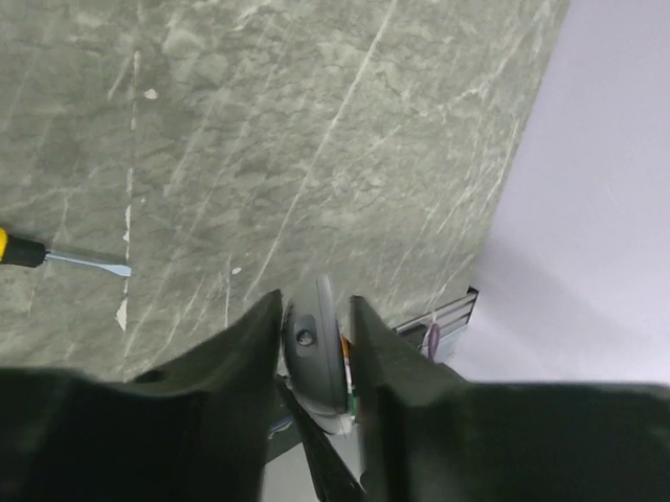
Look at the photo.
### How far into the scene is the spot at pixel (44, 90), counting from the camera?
It's about 192 millimetres away.

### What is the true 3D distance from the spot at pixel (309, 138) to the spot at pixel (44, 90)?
The distance is about 178 millimetres.

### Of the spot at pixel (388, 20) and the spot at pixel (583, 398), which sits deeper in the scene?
the spot at pixel (388, 20)

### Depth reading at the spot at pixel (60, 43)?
It's roughly 189 millimetres from the lens.

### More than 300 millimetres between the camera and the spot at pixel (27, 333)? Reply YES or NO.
NO

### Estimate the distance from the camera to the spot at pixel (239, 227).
Roughly 308 millimetres.

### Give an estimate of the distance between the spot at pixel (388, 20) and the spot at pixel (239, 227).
Around 211 millimetres, point to point.

